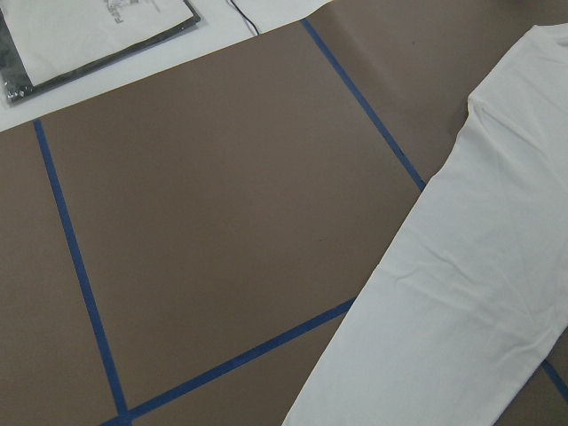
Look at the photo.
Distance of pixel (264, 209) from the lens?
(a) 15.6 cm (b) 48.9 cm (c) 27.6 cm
(b)
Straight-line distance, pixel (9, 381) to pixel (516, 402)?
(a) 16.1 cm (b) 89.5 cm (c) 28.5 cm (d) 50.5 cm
(d)
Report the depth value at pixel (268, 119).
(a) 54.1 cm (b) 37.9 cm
(a)
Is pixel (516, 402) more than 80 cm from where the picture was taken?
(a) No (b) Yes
(a)
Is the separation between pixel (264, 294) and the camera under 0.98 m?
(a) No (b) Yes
(b)
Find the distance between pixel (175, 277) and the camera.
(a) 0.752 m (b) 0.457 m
(b)
